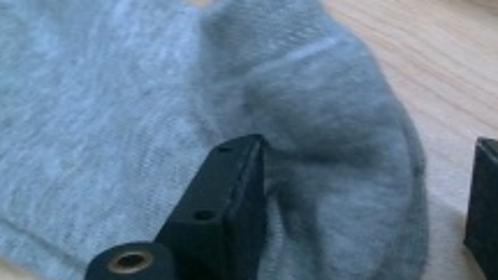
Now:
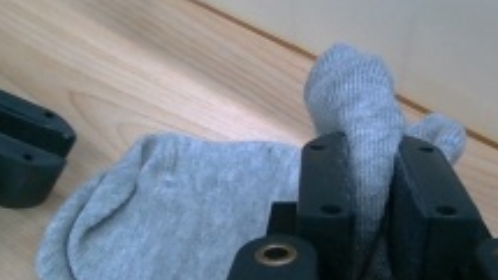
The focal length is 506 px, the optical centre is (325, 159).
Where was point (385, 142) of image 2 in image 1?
moved
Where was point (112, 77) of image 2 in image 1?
out of view
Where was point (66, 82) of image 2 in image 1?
out of view
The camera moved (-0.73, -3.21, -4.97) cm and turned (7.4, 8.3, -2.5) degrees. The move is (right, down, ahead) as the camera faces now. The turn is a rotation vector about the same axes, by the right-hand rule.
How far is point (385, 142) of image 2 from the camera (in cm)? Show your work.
In image 1: it moved, so can't triangulate
Depth by eye: about 10.0 cm
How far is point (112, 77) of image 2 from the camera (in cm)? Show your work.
In image 1: out of view, so can't triangulate
Depth by eye: about 23.0 cm
